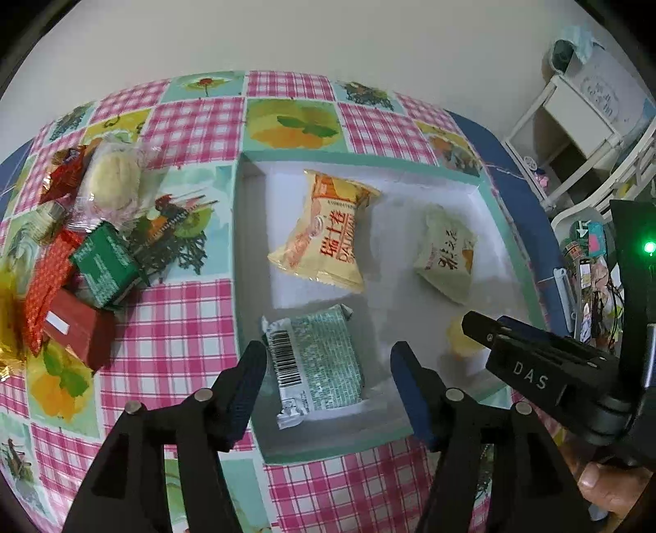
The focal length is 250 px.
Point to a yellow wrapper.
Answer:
(8, 303)

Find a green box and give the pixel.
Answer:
(104, 260)

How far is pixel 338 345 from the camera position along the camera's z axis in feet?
0.49

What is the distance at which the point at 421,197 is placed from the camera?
0.25m

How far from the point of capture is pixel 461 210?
26.6 centimetres

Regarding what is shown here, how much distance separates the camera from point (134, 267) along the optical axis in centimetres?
13.6

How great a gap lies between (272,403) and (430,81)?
543 mm

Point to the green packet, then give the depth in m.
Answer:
[315, 361], 0.141 m

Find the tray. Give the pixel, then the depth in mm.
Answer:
(506,229), 244 mm

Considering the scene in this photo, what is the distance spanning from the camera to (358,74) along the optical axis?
12.34 inches

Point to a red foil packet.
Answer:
(47, 282)

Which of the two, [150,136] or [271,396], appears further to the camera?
[150,136]

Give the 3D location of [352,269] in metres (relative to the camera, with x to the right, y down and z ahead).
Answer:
(0.017, -0.008, 0.163)

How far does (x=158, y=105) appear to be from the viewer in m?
0.21

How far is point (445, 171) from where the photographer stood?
0.25 m

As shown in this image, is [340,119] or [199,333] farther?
[340,119]

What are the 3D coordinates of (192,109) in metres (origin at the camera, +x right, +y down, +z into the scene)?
(-0.166, -0.212, 0.222)

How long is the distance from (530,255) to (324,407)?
36.3 centimetres

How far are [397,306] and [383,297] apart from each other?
1.4 centimetres

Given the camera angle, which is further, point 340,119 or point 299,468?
point 340,119

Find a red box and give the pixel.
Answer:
(78, 328)

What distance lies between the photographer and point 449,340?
19.6 cm

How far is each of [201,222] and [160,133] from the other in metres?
0.15
